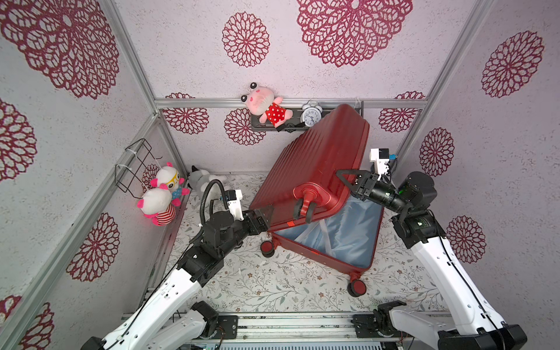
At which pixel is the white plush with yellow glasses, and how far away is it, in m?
(167, 178), 0.952 m
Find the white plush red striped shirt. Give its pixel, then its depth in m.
(155, 203), 0.867 m
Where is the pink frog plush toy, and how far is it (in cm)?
(263, 103), 84.9 cm
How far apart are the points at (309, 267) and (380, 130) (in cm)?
75.1
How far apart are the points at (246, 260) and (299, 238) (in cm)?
25.0
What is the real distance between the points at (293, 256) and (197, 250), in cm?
48.7
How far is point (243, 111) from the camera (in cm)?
99.5
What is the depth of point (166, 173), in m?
0.949
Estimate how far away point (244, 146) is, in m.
1.150
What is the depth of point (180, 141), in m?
1.110
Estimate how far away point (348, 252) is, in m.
0.912
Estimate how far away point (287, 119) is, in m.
0.901
